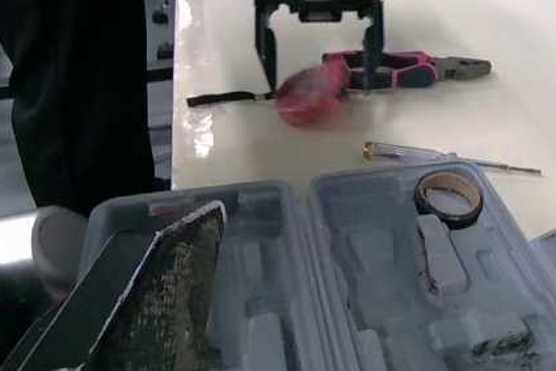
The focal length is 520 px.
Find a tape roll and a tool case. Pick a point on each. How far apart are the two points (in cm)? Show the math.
Tape roll: at (439, 180), depth ≈ 34.1 cm
Tool case: at (401, 349), depth ≈ 25.4 cm
Gap in the image plane ≈ 9.1 cm
Depth gap = 34.1 - 25.4 = 8.7 cm
Total distance = sqrt(gap in the image plane^2 + depth gap^2) = sqrt(9.1^2 + 8.7^2) = 12.6 cm
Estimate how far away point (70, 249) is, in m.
0.368
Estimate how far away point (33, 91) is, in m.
0.798
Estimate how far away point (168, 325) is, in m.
0.072
